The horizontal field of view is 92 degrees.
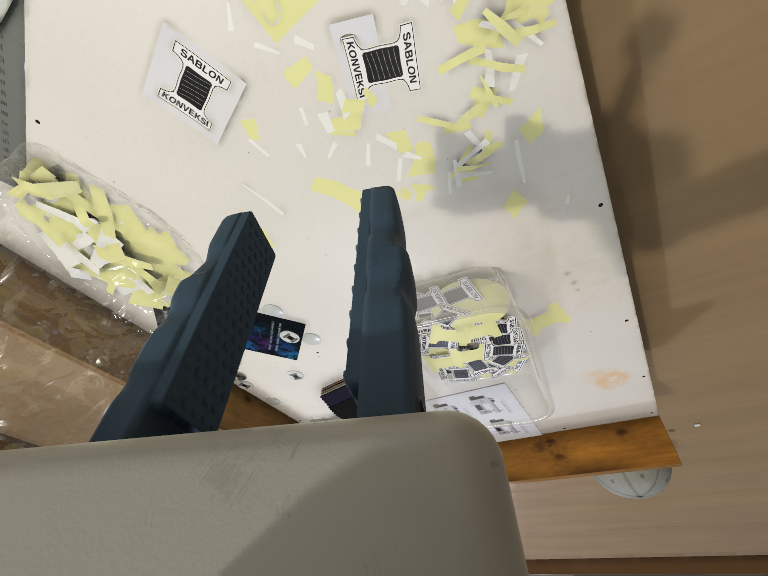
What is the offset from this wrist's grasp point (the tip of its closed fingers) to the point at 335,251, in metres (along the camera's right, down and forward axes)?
(-0.047, -0.013, 0.265)

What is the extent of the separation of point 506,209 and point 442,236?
66 mm

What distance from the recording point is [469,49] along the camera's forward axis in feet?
0.836

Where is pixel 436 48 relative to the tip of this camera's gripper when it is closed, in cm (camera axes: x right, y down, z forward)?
(4.3, -14.1, 12.3)

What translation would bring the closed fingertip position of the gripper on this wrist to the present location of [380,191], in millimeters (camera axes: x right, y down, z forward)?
(5, -6, -12)

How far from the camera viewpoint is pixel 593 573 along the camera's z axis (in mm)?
1958

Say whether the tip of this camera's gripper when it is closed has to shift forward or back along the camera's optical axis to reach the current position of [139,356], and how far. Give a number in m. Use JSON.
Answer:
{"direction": "back", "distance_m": 0.044}

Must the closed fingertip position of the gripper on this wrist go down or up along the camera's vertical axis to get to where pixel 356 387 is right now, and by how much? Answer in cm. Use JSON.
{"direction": "down", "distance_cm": 4.7}

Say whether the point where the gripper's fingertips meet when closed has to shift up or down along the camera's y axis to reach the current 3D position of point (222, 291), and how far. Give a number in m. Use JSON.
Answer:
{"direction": "down", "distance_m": 0.028}

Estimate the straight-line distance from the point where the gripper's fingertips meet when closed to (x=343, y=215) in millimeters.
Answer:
237

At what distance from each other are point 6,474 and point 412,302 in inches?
3.33

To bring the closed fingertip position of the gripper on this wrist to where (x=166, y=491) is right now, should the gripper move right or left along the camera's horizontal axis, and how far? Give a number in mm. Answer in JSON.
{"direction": "left", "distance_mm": 26}

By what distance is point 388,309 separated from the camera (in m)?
0.084

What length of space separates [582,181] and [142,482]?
36.1 centimetres

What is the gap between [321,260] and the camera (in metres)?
0.410

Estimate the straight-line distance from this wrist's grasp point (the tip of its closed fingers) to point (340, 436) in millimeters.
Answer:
93

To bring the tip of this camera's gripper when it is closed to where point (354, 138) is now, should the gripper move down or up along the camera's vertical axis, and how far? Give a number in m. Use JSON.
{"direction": "up", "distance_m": 0.099}

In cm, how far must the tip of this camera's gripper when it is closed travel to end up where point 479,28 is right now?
19.9

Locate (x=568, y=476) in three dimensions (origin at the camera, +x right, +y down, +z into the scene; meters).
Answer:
(0.317, 0.324, 0.632)

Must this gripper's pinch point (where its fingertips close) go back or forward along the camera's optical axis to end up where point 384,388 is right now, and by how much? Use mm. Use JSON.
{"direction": "back", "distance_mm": 64}
